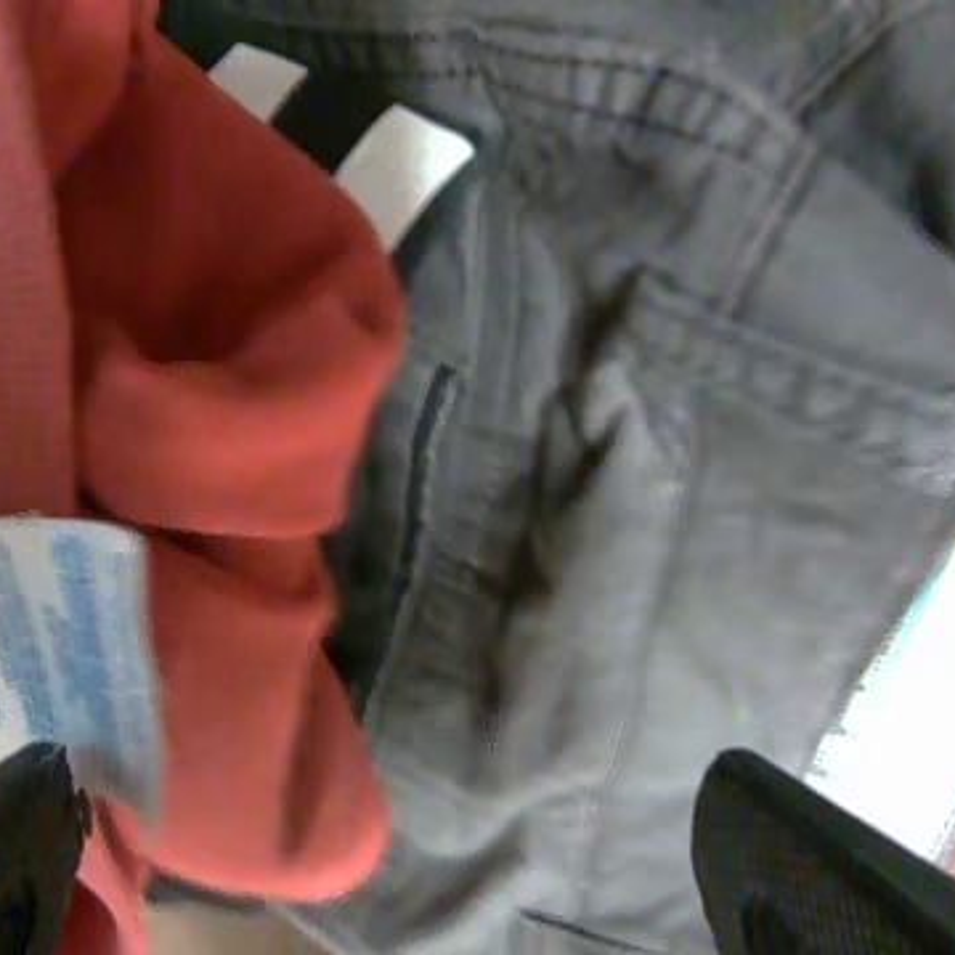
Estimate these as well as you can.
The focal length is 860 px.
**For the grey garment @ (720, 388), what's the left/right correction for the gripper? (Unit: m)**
right 0.048 m

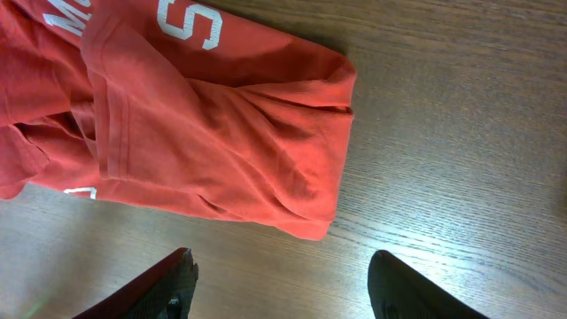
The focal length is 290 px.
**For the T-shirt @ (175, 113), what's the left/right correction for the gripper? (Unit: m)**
left 0.074 m

